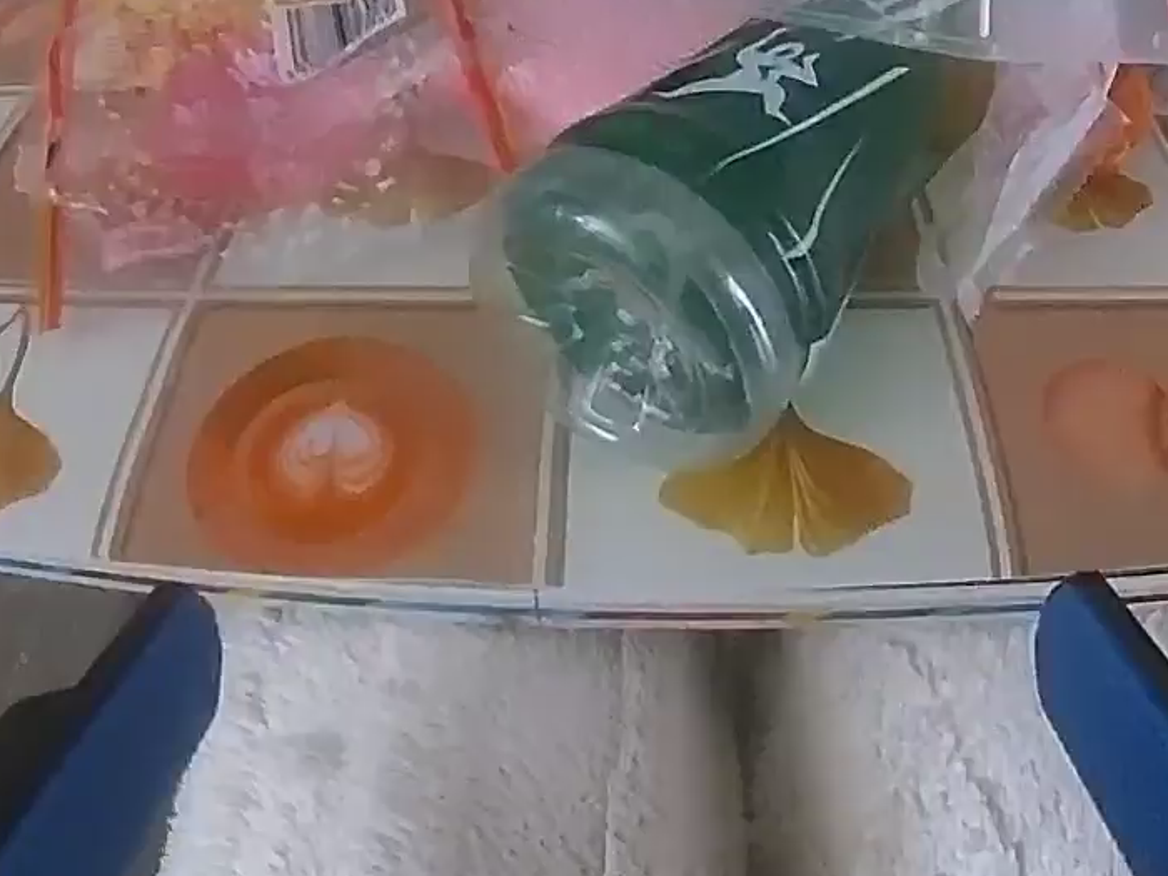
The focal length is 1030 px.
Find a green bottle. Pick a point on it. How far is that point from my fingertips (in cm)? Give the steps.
Where the fingertips would meet: at (634, 574), depth ≈ 13.1 cm
Green bottle: at (728, 231), depth ≈ 18.0 cm
Ahead = object depth − fingertip depth = 18.0 − 13.1 = 4.9 cm
Right of the fingertips ≈ 1.6 cm
Down from the fingertips ≈ -4.8 cm
Straight-line distance = √(ahead² + right² + down²) = √(4.9² + 1.6² + (-4.8)²) = 7.0 cm
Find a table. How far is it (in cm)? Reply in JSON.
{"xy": [327, 534], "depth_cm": 20.8}
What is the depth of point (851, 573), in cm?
20.3
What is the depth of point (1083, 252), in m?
0.269
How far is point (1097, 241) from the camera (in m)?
0.272
